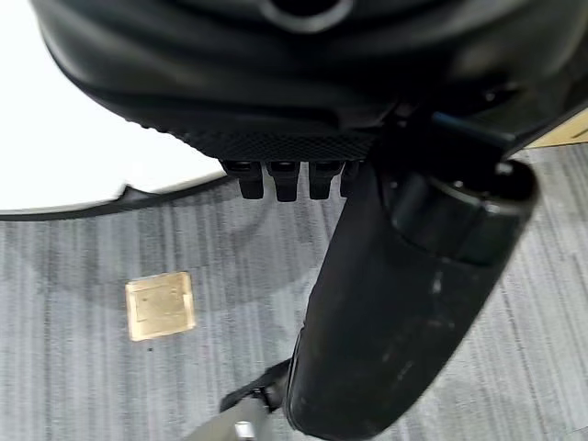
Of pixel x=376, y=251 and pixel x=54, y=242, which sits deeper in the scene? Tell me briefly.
Pixel x=54, y=242 is the more distant one.
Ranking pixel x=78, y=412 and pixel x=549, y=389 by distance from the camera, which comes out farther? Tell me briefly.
I'd go with pixel x=549, y=389.
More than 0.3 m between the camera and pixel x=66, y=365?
Yes.
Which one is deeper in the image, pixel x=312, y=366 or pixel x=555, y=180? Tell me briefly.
It's pixel x=555, y=180.
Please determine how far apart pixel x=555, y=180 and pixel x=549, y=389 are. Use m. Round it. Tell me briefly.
My estimate is 0.51 m.
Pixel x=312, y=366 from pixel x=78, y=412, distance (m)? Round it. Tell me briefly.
Around 0.66 m.
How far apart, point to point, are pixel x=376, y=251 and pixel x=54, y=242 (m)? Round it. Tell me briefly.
Straight line: 0.73 m.
